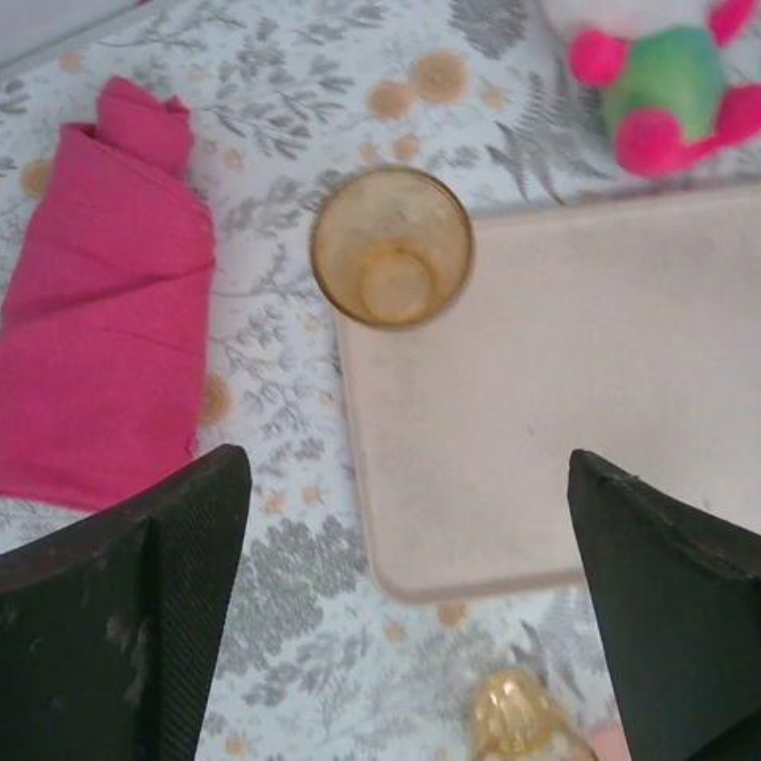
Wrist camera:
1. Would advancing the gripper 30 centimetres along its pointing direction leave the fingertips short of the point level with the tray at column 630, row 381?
no
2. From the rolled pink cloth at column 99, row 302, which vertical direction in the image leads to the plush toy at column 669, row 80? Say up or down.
up
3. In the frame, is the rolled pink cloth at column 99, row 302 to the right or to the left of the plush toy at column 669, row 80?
left
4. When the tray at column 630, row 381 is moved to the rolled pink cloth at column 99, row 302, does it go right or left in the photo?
left
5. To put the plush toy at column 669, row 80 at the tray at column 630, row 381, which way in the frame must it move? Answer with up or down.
down
